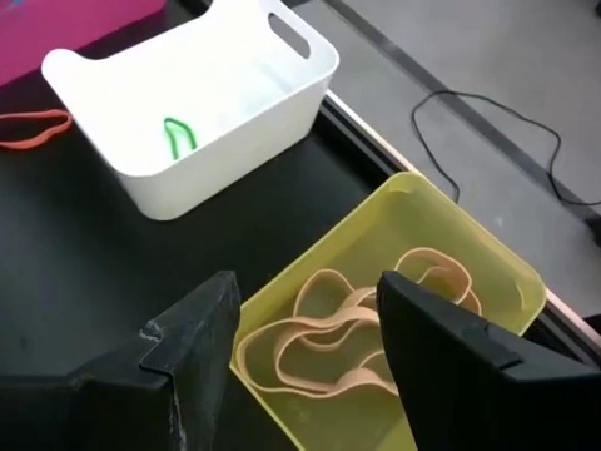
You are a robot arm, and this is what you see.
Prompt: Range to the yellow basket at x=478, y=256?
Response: The yellow basket at x=478, y=256 sits about 30 centimetres away.

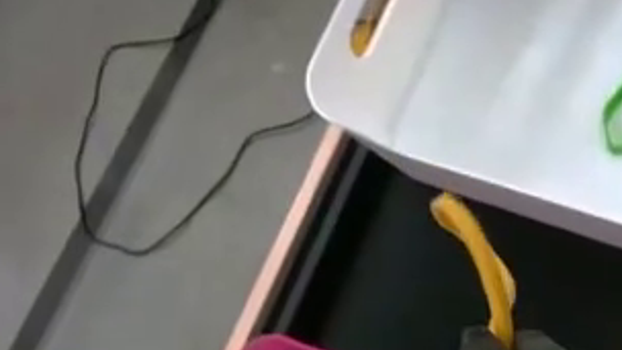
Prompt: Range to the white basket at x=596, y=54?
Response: The white basket at x=596, y=54 sits about 31 centimetres away.

